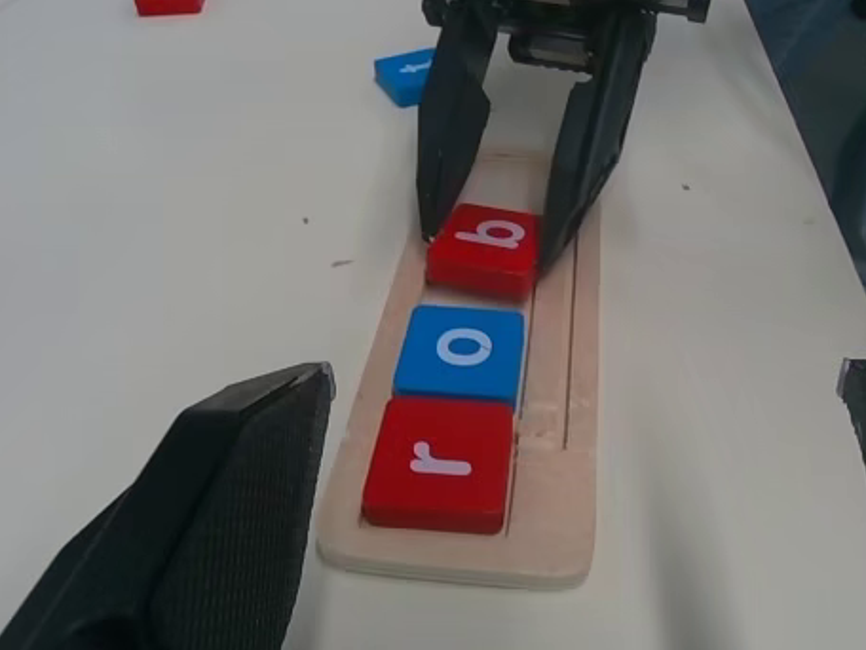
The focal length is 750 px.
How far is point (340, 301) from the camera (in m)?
0.225
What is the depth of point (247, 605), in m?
0.074
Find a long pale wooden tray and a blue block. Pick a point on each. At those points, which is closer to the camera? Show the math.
Long pale wooden tray: at (542, 548), depth ≈ 16.2 cm
Blue block: at (462, 352), depth ≈ 19.2 cm
Compare the depths: 16.2 < 19.2
Closer to the camera: long pale wooden tray
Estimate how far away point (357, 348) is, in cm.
21.2
